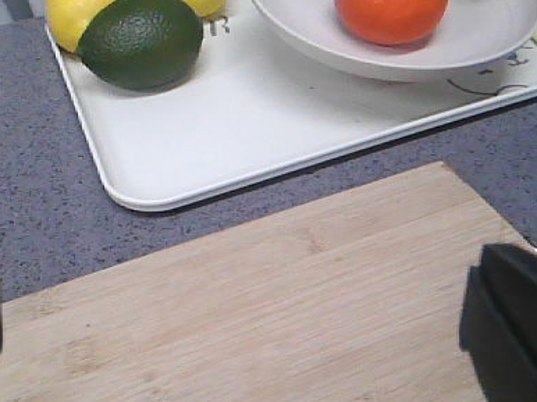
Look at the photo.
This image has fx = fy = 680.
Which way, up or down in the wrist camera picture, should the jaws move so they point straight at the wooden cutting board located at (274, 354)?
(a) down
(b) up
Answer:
(a) down
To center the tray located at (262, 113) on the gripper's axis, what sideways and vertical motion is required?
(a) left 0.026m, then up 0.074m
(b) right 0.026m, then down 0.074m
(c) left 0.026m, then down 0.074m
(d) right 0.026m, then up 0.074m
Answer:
(b) right 0.026m, then down 0.074m
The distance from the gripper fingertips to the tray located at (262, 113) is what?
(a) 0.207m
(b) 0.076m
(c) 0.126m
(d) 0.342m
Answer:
(d) 0.342m
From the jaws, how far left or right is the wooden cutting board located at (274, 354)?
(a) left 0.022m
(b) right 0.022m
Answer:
(b) right 0.022m
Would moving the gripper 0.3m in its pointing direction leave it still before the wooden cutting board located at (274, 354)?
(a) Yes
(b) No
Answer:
(b) No
